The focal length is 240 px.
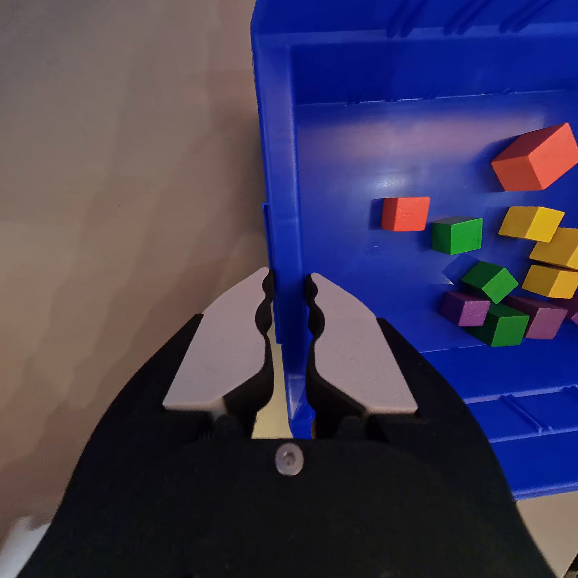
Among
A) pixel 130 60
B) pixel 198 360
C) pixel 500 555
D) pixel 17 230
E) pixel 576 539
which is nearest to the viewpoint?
pixel 500 555

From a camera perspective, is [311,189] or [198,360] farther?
[311,189]

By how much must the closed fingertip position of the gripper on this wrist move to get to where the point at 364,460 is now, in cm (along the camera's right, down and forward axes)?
(1.5, 4.3, -9.5)

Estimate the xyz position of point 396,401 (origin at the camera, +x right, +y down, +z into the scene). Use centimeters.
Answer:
(2.9, 3.0, 6.5)

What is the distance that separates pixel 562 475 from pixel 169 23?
314 mm

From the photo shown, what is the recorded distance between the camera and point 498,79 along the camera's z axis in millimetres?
131

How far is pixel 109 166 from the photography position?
146 millimetres

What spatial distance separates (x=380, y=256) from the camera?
17.8 cm

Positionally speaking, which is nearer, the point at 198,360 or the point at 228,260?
the point at 198,360

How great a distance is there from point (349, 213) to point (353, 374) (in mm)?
123

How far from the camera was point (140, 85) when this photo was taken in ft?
0.440

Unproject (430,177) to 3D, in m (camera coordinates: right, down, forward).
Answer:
(0.094, -0.074, 0.161)

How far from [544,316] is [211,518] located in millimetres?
240

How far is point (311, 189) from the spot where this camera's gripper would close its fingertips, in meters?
0.061

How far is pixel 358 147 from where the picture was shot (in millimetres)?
152

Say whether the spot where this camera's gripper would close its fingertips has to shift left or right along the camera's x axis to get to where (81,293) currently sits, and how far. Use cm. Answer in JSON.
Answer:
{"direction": "left", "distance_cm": 14.6}

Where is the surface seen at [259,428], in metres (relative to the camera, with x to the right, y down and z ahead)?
(-0.027, 0.130, 0.225)

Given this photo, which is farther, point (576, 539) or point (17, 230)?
point (576, 539)

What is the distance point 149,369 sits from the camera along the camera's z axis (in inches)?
2.87

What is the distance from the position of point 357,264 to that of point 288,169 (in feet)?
0.302

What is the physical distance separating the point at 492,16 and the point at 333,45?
0.060 m

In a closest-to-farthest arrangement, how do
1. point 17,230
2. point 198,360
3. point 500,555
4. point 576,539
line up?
point 500,555
point 198,360
point 17,230
point 576,539

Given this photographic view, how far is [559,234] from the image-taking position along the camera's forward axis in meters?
0.169

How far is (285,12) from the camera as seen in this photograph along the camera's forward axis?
84 mm

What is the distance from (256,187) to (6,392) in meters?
0.249

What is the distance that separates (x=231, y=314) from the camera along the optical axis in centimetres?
9.5

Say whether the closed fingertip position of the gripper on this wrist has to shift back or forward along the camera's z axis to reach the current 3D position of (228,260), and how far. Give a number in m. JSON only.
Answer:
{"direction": "forward", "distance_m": 0.026}
